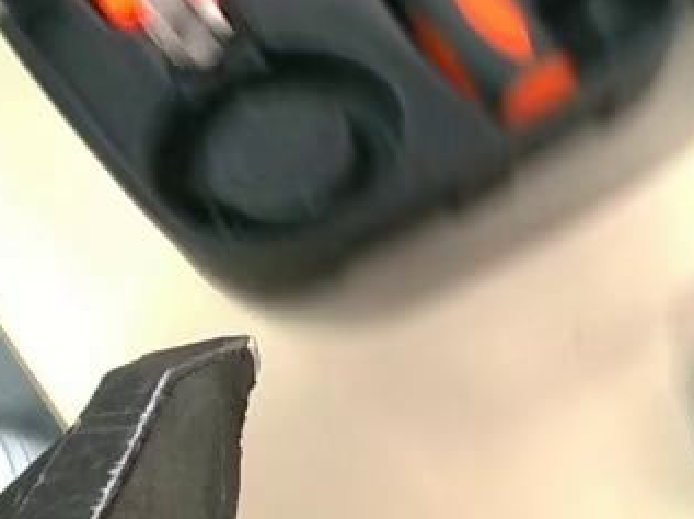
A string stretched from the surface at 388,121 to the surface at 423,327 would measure 1.9 inches.
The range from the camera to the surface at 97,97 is 8.5 inches.
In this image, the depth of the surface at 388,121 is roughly 7.9 inches.
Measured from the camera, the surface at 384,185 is 7.4 inches away.
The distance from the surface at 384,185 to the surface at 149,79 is 2.6 inches.
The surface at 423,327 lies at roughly 7.7 inches from the camera.
